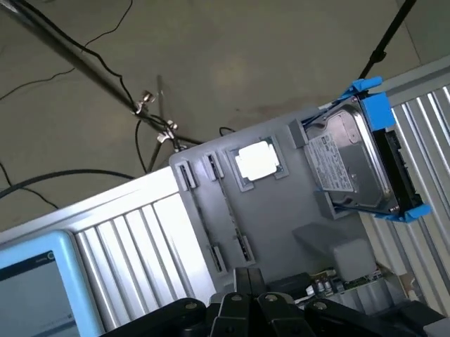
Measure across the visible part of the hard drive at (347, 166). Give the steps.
Actual size ≈ 10.1 cm
Edge pixels: (326, 111), (364, 210)
Size in pixels = sqrt((364 - 326)^2 + (210 - 111)^2) = 106 px
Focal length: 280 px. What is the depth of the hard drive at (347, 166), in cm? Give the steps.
Distance from the camera = focal length * actual size / size in pixels = 280 * 10.1 / 106 = 26.7 cm
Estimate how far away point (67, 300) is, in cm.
32.1
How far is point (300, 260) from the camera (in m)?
0.35
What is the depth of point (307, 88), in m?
1.25
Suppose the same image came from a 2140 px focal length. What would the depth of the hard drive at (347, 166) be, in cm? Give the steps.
Distance from the camera = focal length * actual size / size in pixels = 2140 * 10.1 / 106 = 203.9 cm
